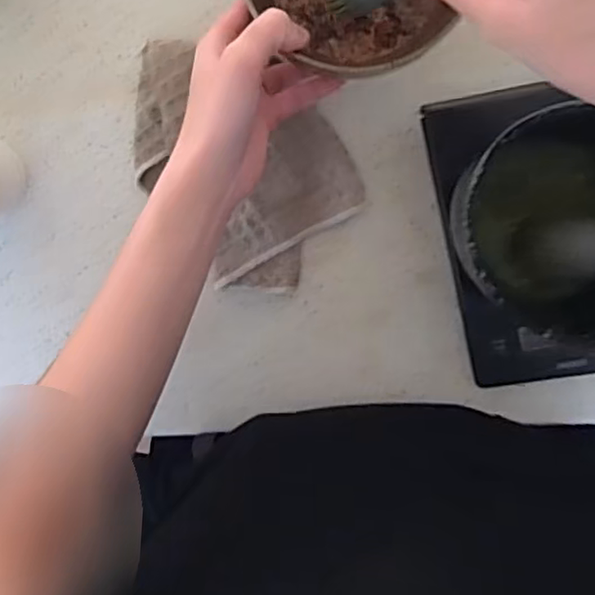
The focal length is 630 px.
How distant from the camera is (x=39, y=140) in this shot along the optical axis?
0.44 metres

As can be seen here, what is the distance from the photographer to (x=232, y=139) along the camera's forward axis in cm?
32.3

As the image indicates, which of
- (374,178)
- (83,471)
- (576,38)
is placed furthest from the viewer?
(374,178)

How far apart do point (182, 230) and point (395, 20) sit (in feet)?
0.60

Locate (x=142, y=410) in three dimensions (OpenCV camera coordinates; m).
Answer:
(-0.083, 0.058, 0.339)

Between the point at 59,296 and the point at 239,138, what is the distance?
222 mm

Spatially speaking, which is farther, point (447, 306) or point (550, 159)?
point (447, 306)

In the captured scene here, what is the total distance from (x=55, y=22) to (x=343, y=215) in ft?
0.84

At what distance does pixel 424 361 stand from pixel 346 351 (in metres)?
0.05

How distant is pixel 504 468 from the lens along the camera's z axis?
470 millimetres

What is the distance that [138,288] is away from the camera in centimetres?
32.0

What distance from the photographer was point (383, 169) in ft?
1.48

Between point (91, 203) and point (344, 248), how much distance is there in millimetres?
186

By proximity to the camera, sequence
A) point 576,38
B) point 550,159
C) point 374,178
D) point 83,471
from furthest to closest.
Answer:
point 374,178 → point 550,159 → point 83,471 → point 576,38

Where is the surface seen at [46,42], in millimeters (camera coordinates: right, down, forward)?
(-185, -188, 421)

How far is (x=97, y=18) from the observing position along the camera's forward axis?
420 mm

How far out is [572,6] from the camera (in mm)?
231

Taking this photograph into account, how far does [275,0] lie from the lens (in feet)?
1.22

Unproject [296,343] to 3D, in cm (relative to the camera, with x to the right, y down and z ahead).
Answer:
(-0.4, 3.0, 47.0)

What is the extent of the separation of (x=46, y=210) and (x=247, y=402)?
0.665ft

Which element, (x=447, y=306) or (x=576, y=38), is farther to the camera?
(x=447, y=306)

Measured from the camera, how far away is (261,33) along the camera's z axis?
0.31 meters

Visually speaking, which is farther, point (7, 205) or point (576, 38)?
point (7, 205)
